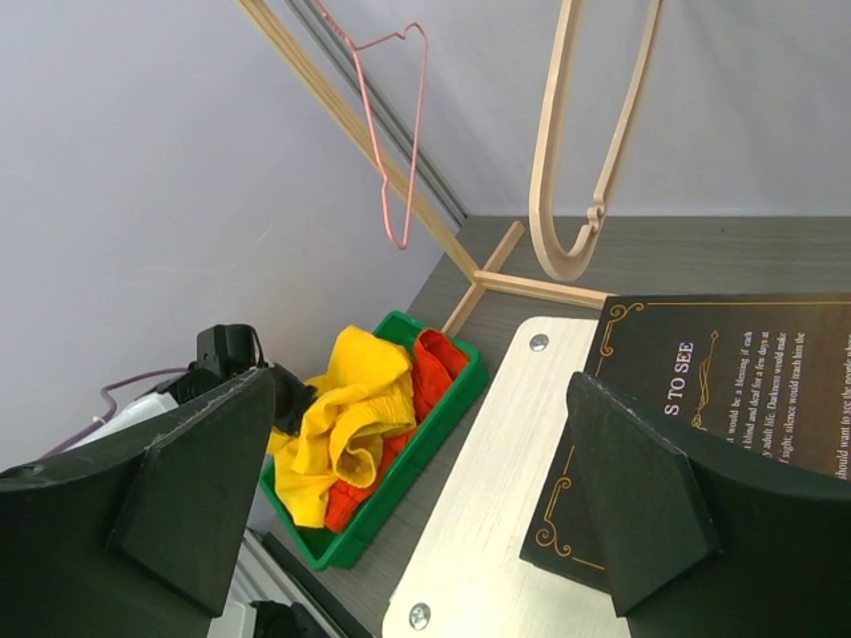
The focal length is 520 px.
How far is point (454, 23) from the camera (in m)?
0.705
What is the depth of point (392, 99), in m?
0.917
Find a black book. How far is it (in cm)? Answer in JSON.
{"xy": [751, 368], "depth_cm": 21.8}
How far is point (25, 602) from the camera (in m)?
0.062
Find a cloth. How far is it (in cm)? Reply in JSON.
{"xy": [362, 408], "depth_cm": 70.4}
